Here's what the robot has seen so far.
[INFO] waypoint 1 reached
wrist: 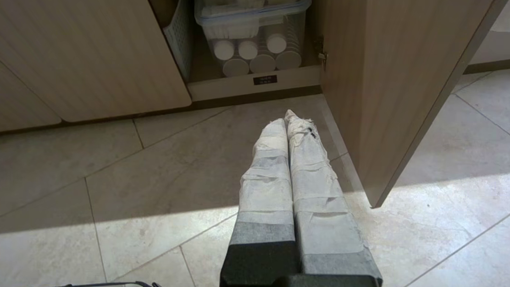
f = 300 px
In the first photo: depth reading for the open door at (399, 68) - 442 millimetres
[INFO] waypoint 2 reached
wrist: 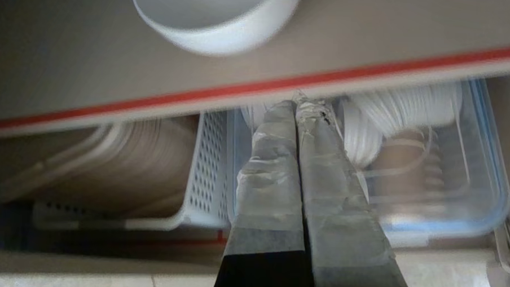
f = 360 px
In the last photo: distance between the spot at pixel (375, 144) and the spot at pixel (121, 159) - 312 millimetres
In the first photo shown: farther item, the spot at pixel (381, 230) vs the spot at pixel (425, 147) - the spot at pixel (425, 147)
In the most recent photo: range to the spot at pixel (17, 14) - 367 millimetres
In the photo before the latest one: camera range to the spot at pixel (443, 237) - 672 millimetres
